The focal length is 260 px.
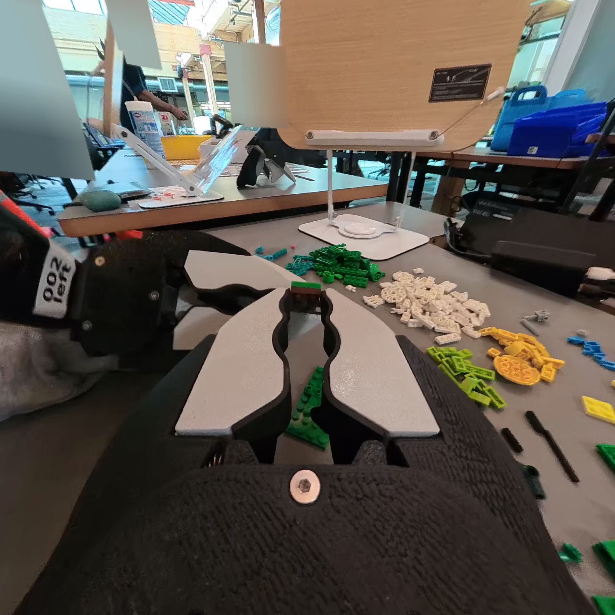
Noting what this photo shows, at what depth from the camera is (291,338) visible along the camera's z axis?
0.866ft

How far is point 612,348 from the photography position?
9.78 inches

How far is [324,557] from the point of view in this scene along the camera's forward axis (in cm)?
4.1

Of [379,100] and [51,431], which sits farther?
[379,100]

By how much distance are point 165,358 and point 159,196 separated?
0.537m

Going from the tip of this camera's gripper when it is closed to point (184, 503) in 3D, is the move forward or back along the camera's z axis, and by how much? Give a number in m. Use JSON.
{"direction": "back", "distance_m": 0.097}

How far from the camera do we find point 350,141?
41.2 cm

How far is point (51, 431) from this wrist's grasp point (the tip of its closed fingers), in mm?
208

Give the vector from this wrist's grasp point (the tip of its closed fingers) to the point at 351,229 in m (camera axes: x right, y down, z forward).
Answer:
(0.086, -0.145, 0.361)

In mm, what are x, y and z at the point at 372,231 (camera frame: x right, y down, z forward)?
(125, -145, 495)

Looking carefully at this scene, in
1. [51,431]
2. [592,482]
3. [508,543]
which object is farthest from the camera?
[51,431]

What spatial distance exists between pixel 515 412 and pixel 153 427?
0.239m

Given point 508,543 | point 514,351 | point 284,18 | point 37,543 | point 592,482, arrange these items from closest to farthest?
1. point 508,543
2. point 37,543
3. point 592,482
4. point 514,351
5. point 284,18

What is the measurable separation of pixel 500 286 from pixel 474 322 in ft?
0.389

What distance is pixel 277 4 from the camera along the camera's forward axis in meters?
4.856

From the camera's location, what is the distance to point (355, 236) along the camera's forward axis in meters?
0.486

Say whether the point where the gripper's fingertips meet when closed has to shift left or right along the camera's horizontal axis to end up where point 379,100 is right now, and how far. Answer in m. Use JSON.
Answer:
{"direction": "right", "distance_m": 0.111}

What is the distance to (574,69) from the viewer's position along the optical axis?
2568 mm

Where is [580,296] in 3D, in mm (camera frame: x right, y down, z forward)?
(358, -14, 339)

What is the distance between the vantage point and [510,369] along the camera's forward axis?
0.718 ft

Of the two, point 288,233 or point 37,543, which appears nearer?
point 37,543

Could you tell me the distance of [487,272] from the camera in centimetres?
38.1

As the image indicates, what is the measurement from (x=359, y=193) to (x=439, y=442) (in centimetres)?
72.5

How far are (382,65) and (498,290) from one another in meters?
0.366

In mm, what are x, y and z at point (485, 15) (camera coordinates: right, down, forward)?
(229, -374, 331)

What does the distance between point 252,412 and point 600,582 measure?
19.1 cm
